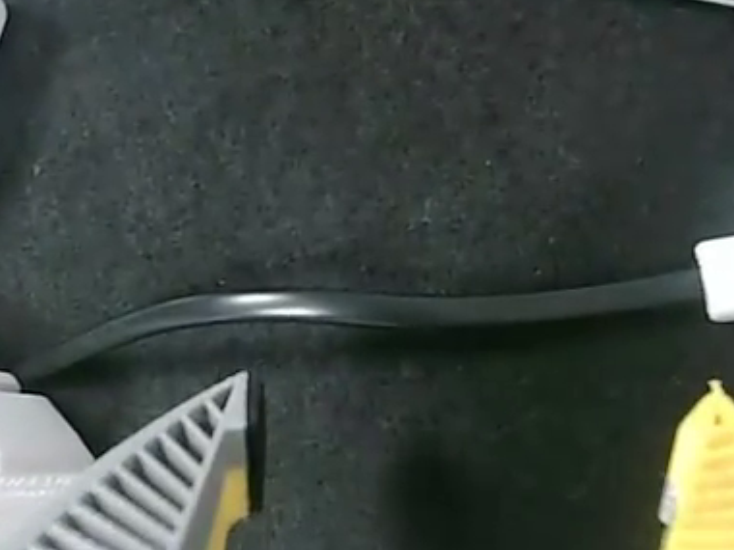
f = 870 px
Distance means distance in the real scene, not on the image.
Input: Could you work out the distance between the point at (586, 172) and the point at (648, 319)?
Output: 2.7 cm
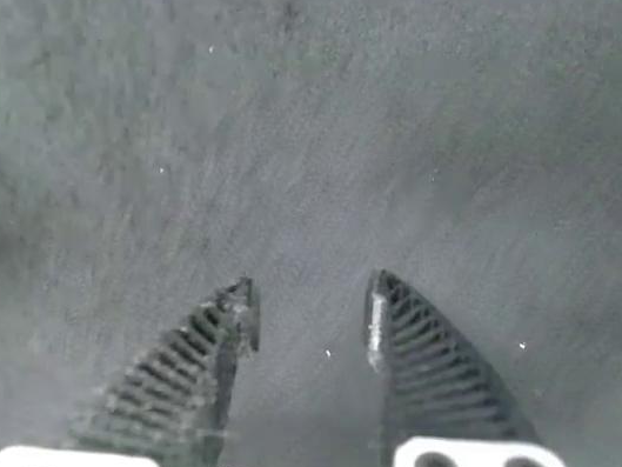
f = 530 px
Input: Could you work out the distance between the point at (44, 151) and the point at (329, 221)?
Output: 10.1 cm
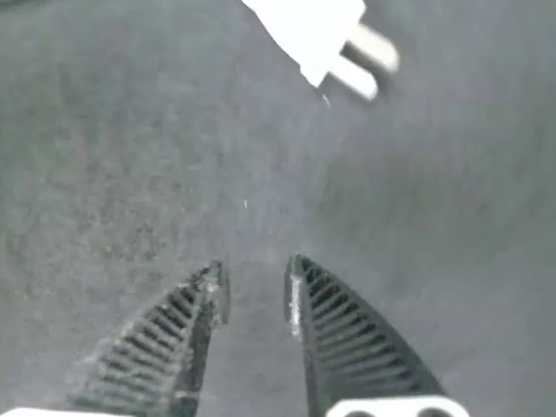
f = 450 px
Input: Could you work out the distance between the point at (489, 25) and the point at (51, 236)?
Output: 15.8 cm
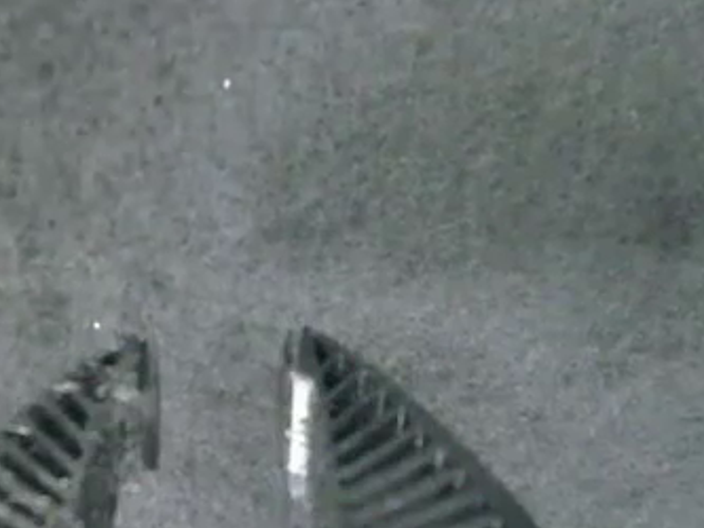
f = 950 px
Input: Could you work out the distance between the point at (121, 281) and the point at (330, 1)?
Output: 5.1 cm
